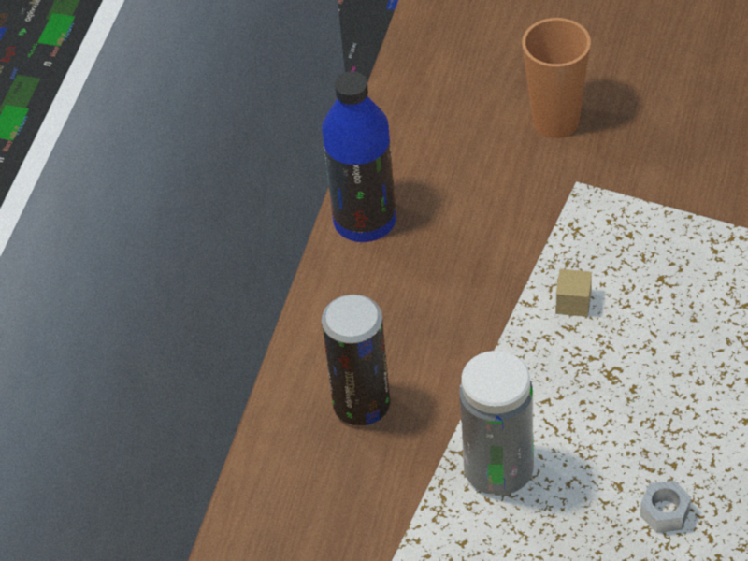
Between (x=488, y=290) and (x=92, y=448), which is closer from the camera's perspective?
(x=488, y=290)

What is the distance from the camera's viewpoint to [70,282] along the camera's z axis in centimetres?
213.1

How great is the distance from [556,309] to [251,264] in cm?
75.6

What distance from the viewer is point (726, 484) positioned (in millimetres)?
1943

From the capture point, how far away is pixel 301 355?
2.065m

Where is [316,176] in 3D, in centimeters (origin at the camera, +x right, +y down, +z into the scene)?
(-7.8, -14.1, 299.0)

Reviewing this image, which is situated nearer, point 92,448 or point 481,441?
point 481,441

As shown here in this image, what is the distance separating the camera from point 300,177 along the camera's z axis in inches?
114.50

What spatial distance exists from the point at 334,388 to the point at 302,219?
99.6 centimetres

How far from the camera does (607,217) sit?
2144mm

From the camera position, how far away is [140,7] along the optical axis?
2.191 metres

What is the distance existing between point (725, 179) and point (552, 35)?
221 mm

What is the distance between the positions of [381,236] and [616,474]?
0.354 metres

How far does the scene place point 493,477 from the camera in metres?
1.922

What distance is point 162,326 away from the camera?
2437 mm

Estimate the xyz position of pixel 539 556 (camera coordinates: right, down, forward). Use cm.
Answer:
(14.3, 23.9, 190.8)
